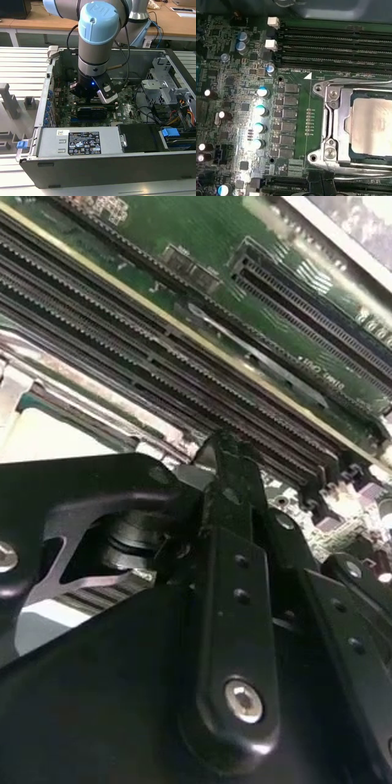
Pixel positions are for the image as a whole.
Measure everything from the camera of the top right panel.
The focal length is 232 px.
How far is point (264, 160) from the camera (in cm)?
18.0
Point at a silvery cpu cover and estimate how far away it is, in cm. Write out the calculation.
Pixel: (376, 165)
Opposite edges: (374, 176), (376, 81)
Size in the image = √((376 - 374)² + (176 - 81)²) = 95 px
Actual size ≈ 7.5 cm
Distance = focal length × actual size / size in the image = 232 × 7.5 / 95 = 18.3 cm
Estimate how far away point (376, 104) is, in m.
0.180
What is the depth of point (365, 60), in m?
0.194
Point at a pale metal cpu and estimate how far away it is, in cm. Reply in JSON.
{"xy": [376, 127], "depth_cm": 17.6}
